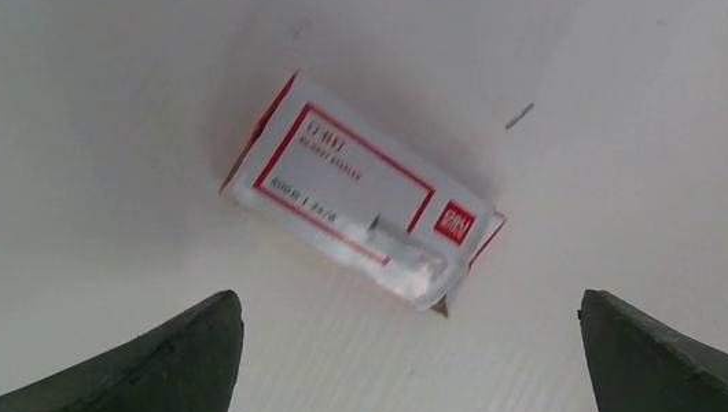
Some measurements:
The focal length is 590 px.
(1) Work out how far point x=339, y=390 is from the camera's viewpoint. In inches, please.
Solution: Close to 7.2 in.
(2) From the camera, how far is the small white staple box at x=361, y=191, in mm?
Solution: Looks like 160 mm.
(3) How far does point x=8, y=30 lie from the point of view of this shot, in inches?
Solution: Its depth is about 6.0 in.
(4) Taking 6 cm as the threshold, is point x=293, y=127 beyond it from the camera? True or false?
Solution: True
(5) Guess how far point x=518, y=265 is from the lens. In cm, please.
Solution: It's about 19.3 cm away.
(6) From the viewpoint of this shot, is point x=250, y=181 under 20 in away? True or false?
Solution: True
